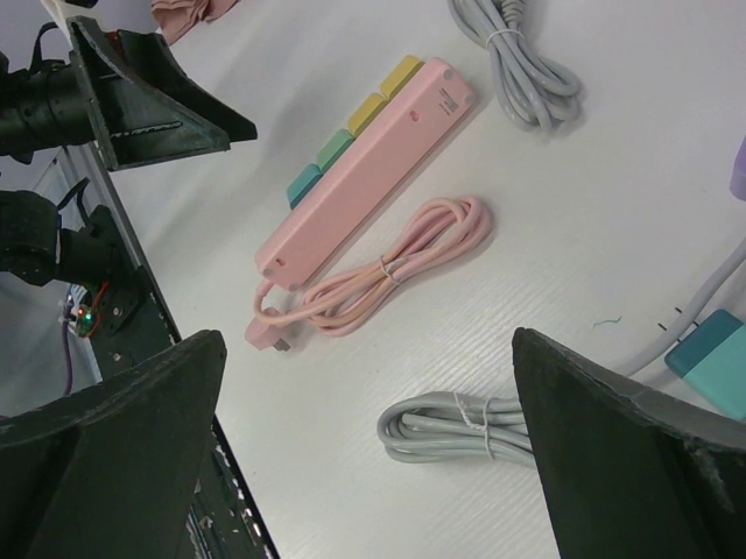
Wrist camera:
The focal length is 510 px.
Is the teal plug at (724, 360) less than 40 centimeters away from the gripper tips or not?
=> yes
